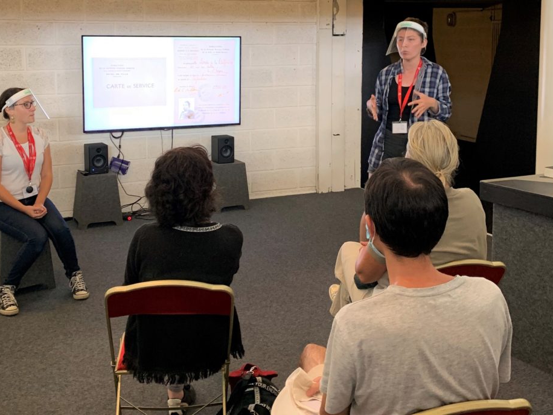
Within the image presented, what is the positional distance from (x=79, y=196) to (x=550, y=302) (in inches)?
148

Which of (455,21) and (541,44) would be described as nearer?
(541,44)

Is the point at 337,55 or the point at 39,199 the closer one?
the point at 39,199

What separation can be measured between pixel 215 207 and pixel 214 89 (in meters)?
3.74

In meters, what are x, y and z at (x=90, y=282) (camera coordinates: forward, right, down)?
(4.22, -1.15, 0.46)

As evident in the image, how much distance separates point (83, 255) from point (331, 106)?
2895mm

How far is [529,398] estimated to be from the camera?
278 cm

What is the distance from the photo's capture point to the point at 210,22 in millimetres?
5958

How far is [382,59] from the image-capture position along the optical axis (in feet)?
21.8

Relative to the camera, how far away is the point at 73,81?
555cm

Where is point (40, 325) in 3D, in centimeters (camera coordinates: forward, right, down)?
(358, -123, 62)

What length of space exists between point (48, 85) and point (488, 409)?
4.92 metres

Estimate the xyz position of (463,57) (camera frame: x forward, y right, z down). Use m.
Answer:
(8.36, 2.26, -1.82)

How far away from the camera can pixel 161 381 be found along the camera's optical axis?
2.29m

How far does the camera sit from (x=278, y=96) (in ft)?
20.9

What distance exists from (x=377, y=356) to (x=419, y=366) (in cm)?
9

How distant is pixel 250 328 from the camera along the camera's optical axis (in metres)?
3.52

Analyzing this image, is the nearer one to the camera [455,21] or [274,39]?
[274,39]

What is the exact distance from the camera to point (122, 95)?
5.62 m

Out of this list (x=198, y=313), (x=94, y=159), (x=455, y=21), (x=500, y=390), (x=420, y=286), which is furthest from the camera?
(x=455, y=21)

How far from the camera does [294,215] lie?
19.2 ft

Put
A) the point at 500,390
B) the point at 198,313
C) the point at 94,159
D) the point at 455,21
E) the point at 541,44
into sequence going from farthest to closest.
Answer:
1. the point at 455,21
2. the point at 94,159
3. the point at 541,44
4. the point at 500,390
5. the point at 198,313

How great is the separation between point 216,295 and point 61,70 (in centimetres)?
401
